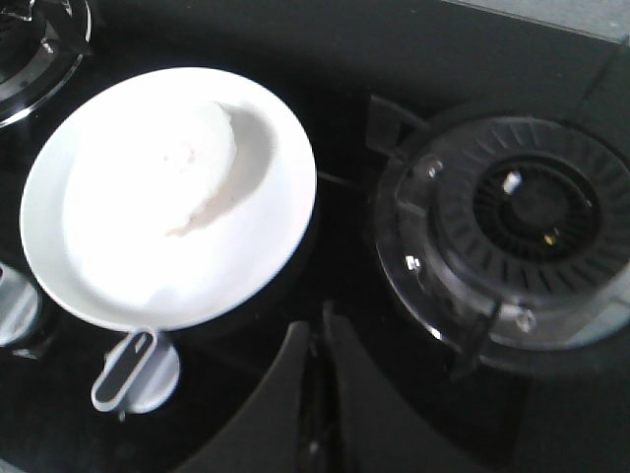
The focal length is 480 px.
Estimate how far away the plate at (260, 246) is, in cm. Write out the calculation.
Real span: about 18.4 cm
Edges: (37, 280), (298, 119)
Span in pixels = sqrt((298 - 37)^2 + (280 - 119)^2) = 307 px
Distance from the camera = focal length * real span / span in pixels = 480 * 18.4 / 307 = 28.8 cm
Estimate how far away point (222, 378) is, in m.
0.274
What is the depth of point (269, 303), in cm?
29.0
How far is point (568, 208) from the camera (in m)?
0.273
